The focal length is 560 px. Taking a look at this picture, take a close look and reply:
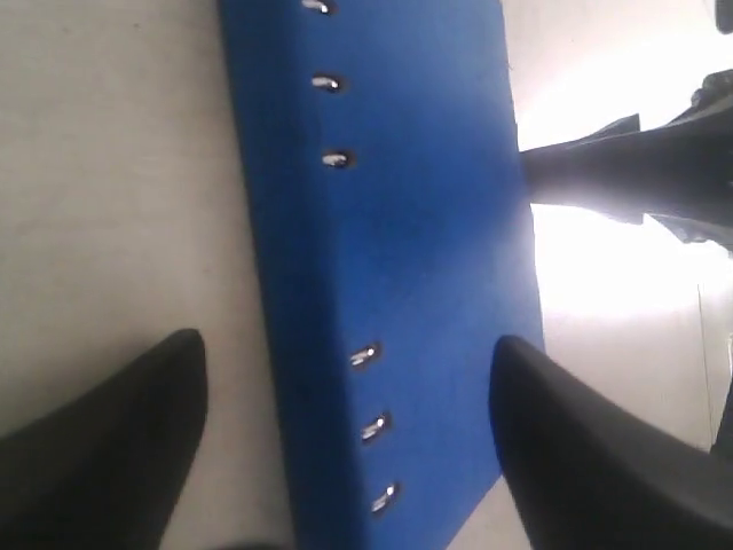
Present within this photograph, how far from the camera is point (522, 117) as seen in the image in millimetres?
296

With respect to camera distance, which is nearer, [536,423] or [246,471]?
[536,423]

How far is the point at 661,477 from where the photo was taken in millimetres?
61

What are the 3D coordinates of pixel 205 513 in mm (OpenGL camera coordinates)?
(-38, -63, -136)

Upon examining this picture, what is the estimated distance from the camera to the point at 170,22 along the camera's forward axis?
142 mm

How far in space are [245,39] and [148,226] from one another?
0.055 metres

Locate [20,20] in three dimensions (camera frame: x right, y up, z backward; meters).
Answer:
(-0.070, 0.047, -0.116)

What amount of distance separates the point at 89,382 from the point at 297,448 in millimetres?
57

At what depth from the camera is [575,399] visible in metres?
0.085

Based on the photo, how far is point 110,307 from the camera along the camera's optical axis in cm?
12.5

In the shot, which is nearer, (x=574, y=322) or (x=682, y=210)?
(x=682, y=210)

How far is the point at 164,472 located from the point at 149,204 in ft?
0.213

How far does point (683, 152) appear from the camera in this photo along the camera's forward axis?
0.632ft

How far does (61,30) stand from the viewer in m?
0.122

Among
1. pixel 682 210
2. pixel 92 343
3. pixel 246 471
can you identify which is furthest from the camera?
pixel 682 210

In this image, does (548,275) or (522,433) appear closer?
(522,433)

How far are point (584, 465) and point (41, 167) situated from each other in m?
0.113

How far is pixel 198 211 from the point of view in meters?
0.144

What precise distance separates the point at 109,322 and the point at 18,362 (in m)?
0.019

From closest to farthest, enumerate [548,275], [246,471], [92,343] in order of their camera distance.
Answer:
[92,343] → [246,471] → [548,275]

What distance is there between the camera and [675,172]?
195mm

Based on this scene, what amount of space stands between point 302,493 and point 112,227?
85mm

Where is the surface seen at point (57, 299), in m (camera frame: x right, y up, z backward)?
(-0.063, -0.010, -0.117)
